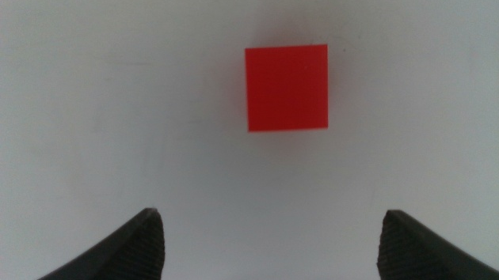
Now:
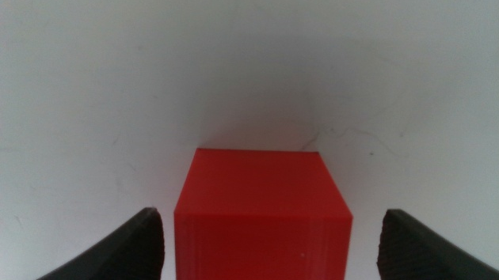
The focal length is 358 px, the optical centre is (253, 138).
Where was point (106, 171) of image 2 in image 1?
[200, 77]
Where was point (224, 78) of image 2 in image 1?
[263, 17]
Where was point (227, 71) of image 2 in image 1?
[265, 12]
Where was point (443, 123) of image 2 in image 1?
[386, 33]
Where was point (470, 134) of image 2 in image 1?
[403, 38]
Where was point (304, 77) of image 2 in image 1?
[306, 12]
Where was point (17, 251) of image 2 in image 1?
[145, 134]
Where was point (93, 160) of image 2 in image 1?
[193, 70]
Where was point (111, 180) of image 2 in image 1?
[202, 82]
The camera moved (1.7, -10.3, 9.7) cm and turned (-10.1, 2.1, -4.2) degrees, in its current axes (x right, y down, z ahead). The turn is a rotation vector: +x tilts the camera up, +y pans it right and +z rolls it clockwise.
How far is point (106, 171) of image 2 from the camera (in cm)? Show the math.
In image 1: (200, 77)
Lens distortion: small
Corrected for the turn = (200, 77) rotated by (10.1, -2.1, 4.2) degrees = (191, 4)
Shift in y = 4 - 171 = -167 px
Pixels from centre = 4 - 138 = -134 px
Depth = (focal length * move down - pixels from centre * move ahead) / shift = (358 * (-10.3) - (-134) * 9.7) / (-167) = (-3687.4 - (-1299.8)) / (-167) = -2387.6 / (-167) = 14.3 cm
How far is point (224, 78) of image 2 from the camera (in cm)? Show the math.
In image 1: (263, 17)
Lens distortion: small
Corrected for the turn = (263, 17) rotated by (10.1, -2.1, 4.2) degrees = (262, -58)
Shift in y = -58 - 78 = -136 px
Pixels from centre = -58 - 138 = -196 px
Depth = (focal length * move down - pixels from centre * move ahead) / shift = (358 * (-10.3) - (-196) * 9.7) / (-136) = (-3687.4 - (-1901.2)) / (-136) = -1786.2 / (-136) = 13.1 cm
